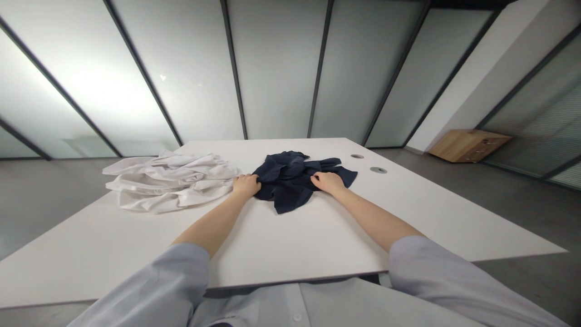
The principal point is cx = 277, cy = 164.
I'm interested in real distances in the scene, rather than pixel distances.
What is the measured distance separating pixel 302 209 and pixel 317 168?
0.25 metres

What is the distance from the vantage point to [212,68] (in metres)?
1.56

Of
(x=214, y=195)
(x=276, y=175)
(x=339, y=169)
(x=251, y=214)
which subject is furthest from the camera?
(x=339, y=169)

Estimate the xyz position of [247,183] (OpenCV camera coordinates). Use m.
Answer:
(-0.098, 0.084, 0.460)

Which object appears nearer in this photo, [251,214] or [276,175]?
[251,214]

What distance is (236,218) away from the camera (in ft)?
1.25

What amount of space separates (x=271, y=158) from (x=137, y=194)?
1.704 feet

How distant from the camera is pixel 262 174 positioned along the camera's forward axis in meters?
0.57

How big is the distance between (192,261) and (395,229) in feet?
1.32

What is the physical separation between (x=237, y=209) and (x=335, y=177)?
0.33m

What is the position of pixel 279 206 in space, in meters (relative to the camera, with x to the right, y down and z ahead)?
(0.004, 0.166, 0.419)

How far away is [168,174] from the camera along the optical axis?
0.42 metres

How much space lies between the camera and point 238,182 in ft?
1.58

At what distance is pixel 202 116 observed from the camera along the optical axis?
199.2 cm

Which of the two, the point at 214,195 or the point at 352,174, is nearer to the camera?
the point at 214,195

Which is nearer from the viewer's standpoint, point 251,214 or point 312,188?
point 251,214

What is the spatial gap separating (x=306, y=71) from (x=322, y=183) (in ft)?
6.53

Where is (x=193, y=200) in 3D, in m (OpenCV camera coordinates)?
(-0.266, 0.152, 0.444)

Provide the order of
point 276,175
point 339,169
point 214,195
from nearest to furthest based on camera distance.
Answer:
point 214,195, point 276,175, point 339,169

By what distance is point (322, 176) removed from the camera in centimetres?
48.6

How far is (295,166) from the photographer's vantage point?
58.7cm

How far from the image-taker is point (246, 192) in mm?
428

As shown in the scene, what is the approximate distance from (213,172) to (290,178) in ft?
0.93
